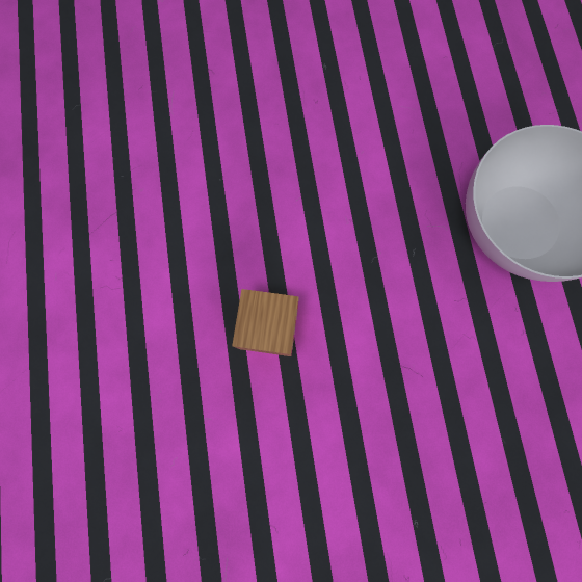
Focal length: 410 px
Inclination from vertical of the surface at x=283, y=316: 90°
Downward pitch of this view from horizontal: 79°
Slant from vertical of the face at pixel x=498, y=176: 47°
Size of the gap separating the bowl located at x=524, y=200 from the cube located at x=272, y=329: 12.2 centimeters
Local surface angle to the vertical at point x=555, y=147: 18°
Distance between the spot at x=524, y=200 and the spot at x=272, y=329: 21.0 centimeters
